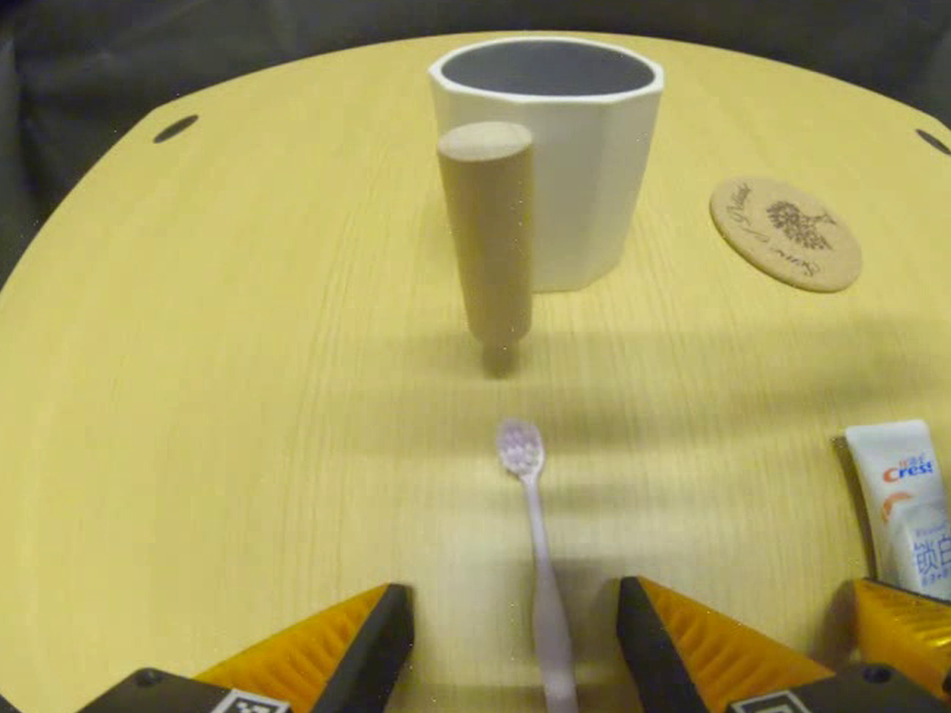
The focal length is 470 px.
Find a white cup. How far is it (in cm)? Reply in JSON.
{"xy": [559, 148], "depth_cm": 12.6}
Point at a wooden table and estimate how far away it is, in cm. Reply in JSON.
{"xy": [185, 449], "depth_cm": 17.5}
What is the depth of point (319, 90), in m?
0.320
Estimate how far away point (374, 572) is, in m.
0.153
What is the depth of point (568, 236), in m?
0.168
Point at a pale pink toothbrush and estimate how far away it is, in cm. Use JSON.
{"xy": [549, 609], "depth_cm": 14.2}
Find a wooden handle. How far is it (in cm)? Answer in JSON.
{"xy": [486, 228], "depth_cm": 11.0}
